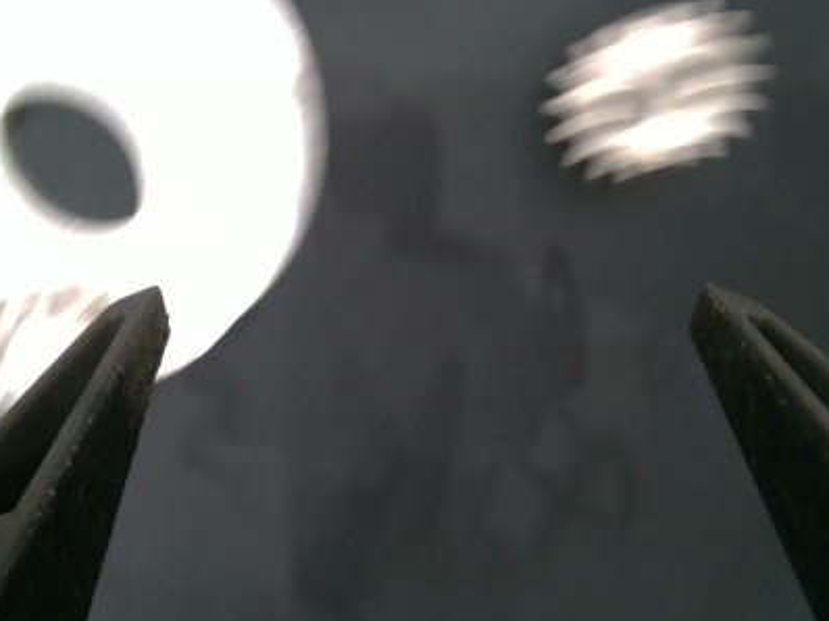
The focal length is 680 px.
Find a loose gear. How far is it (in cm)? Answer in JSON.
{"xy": [661, 88], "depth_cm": 19.6}
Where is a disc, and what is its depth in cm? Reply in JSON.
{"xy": [213, 88], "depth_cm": 19.4}
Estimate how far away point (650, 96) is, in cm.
19.6
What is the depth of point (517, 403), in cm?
23.2
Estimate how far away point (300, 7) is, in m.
0.197
